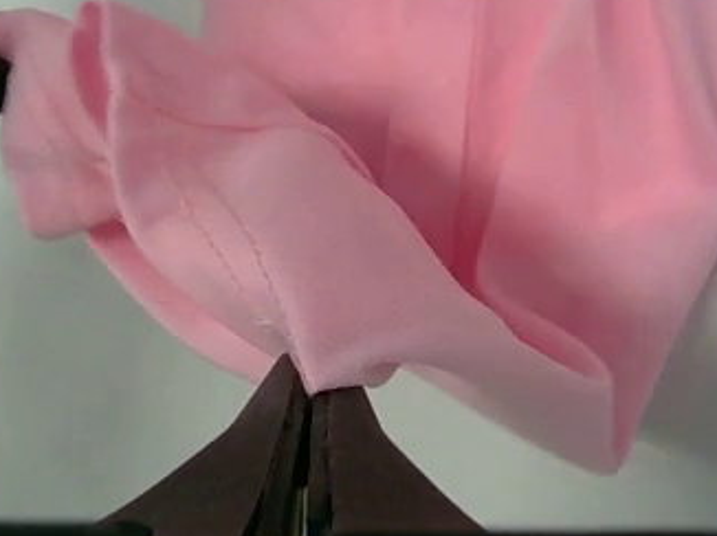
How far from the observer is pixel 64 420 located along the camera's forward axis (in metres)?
0.441

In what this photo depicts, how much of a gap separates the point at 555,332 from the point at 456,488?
0.295 feet

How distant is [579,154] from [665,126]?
2.3 cm

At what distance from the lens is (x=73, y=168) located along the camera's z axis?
23.9 centimetres

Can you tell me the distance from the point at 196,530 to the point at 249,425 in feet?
0.109

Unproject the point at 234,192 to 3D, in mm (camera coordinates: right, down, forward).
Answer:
(-25, -15, 171)

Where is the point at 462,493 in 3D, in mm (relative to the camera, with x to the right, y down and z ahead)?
(35, 76, 289)

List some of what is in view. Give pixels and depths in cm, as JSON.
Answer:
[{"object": "t-shirt", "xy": [531, 5], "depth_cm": 23.8}]

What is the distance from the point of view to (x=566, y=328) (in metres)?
0.236

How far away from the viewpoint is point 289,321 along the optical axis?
141mm

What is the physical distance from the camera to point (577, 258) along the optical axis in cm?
23.4

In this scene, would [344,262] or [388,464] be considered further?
[344,262]

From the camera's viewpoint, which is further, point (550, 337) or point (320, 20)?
point (320, 20)

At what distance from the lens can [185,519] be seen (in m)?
0.077

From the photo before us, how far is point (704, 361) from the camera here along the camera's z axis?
9.10 inches

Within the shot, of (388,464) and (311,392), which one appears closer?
(388,464)

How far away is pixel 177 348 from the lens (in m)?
0.371
